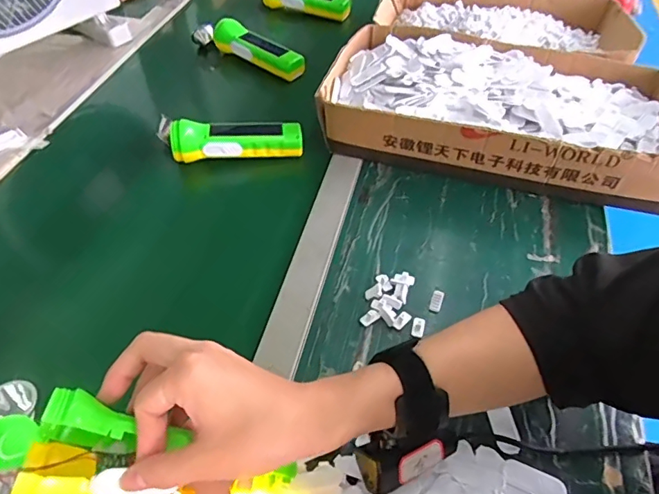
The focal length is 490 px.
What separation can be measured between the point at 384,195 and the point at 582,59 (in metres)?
0.356

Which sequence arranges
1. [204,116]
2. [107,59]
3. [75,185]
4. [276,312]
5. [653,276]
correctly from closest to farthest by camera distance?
[653,276]
[276,312]
[107,59]
[75,185]
[204,116]

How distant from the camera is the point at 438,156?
0.596 meters

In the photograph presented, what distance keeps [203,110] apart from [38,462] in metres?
0.962

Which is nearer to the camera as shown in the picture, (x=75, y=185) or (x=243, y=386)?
(x=243, y=386)

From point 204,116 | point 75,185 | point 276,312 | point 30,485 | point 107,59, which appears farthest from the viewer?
point 204,116

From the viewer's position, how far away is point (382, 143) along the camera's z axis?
1.987ft

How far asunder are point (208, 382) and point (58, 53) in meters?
0.778

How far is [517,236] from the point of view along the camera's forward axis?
1.822ft

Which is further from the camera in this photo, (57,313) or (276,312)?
(57,313)

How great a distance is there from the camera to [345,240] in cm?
54.9

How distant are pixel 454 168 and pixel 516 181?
76mm

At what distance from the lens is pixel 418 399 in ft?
0.997

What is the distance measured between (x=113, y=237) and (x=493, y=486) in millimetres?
860

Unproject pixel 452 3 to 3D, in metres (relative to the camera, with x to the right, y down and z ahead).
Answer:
(0.217, -0.429, 0.885)

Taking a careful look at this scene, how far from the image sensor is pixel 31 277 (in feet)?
2.970

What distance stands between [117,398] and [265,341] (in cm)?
16.3

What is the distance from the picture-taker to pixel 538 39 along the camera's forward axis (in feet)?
2.624

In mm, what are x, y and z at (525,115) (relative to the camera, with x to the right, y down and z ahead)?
(254, -170, 640)

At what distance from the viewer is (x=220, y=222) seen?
0.639 meters

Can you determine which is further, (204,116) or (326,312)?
(204,116)

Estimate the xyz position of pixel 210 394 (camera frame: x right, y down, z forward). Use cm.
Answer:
(-6.6, 8.2, 26.8)

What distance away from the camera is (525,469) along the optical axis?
0.376 meters
